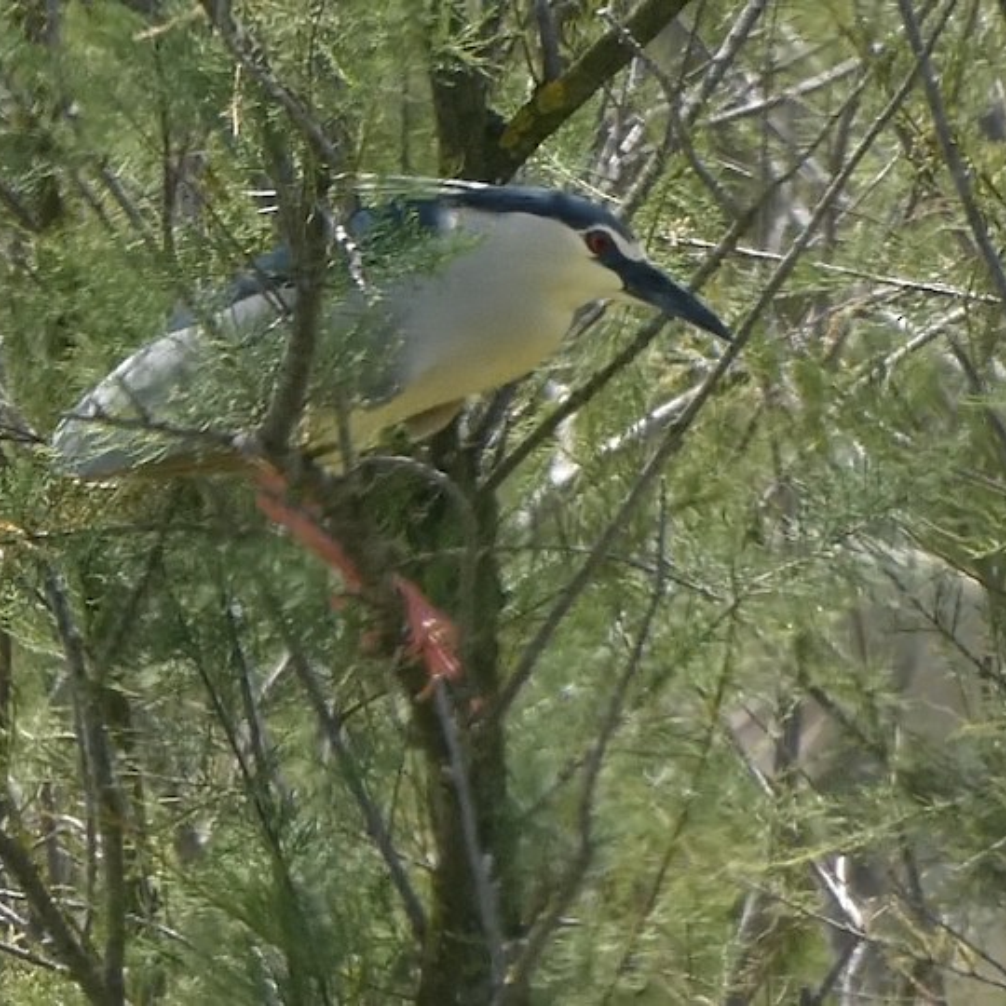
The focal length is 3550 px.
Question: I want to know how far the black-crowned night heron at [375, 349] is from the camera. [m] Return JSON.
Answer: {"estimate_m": 2.11}

